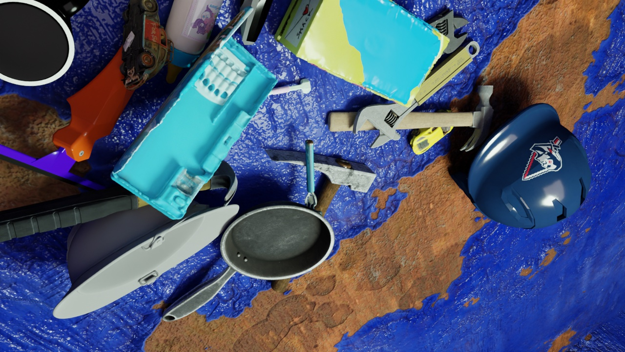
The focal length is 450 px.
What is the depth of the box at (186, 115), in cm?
50.9
